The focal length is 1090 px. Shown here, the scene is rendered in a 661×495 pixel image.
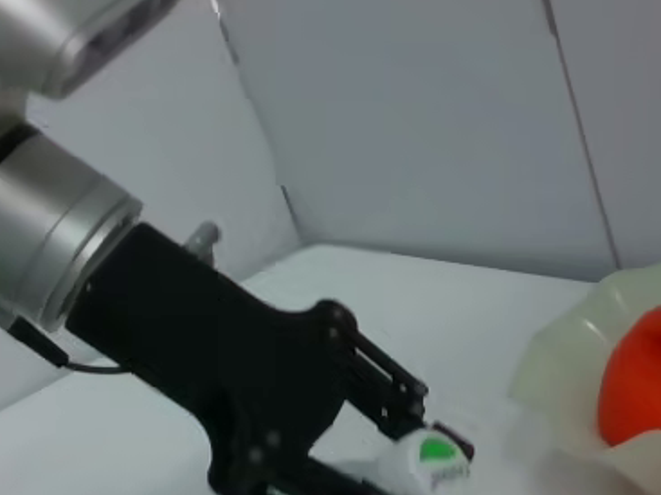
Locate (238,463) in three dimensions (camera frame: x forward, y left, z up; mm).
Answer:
(355, 30, -71)

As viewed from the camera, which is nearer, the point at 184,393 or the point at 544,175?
the point at 184,393

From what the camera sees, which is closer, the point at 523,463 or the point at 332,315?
the point at 332,315

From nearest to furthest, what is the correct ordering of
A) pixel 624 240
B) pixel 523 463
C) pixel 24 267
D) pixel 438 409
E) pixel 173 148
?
pixel 24 267
pixel 523 463
pixel 438 409
pixel 624 240
pixel 173 148

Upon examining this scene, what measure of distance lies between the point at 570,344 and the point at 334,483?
238 millimetres

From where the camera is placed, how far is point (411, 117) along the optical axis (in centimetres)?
85.3

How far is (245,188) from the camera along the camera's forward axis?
40.95 inches

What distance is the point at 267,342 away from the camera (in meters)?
0.38

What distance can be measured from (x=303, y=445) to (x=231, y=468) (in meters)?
0.03

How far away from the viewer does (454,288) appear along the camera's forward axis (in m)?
0.82

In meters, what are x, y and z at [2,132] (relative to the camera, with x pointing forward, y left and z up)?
(0.373, 0.112, 0.039)

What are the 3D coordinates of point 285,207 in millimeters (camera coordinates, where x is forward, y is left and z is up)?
(1066, 44, 39)

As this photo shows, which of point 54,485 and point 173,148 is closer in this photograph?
point 54,485

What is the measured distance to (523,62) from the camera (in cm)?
73.3

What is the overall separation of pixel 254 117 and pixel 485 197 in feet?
0.97

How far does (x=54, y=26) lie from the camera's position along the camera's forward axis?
0.33 metres

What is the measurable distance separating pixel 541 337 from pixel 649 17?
205 millimetres

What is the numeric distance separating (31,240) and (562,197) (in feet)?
1.55

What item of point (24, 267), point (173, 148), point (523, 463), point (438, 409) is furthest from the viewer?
point (173, 148)

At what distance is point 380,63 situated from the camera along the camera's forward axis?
2.795ft

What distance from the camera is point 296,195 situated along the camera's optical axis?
3.445 feet

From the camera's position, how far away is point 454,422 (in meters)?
0.63

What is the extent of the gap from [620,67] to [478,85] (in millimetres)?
127
